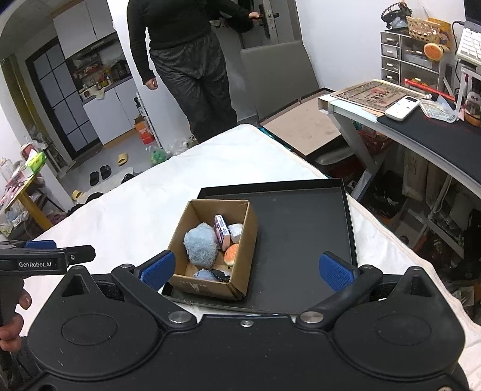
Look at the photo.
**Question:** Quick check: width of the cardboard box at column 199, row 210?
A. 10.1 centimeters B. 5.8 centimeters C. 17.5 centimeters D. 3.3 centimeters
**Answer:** C

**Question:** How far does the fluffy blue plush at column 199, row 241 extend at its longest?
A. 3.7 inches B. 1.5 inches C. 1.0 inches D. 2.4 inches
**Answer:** A

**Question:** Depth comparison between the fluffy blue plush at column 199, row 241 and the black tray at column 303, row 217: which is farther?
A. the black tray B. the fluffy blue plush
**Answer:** A

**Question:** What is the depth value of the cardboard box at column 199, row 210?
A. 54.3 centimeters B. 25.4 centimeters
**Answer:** A

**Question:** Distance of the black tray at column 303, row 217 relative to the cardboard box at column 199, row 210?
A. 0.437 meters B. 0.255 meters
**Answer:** B

